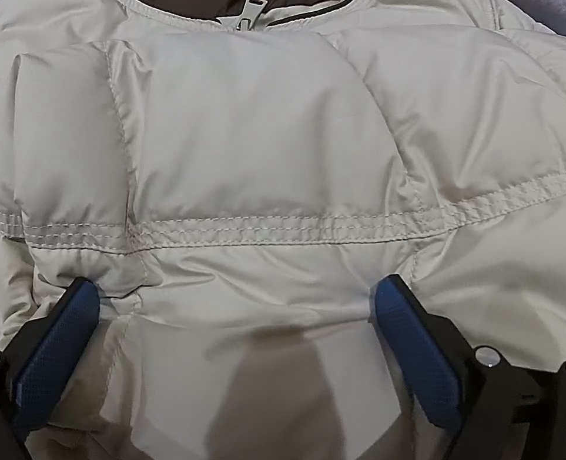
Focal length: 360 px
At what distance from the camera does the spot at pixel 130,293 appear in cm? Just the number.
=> 10.2
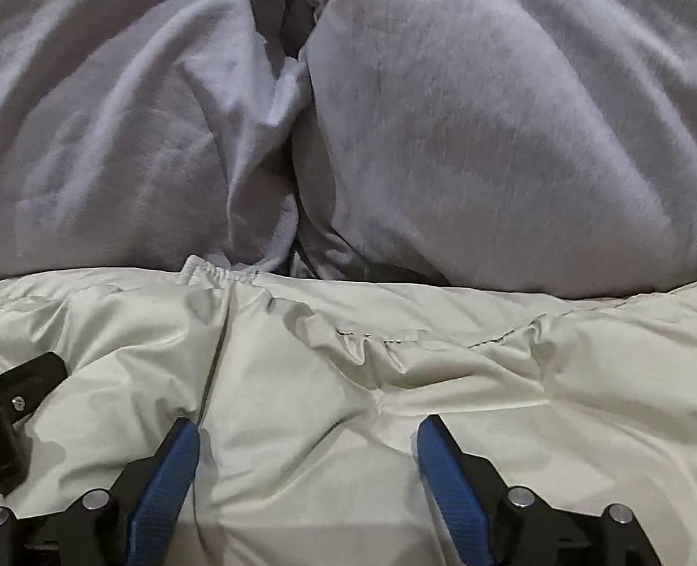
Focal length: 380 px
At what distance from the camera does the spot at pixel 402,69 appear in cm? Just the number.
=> 12.7
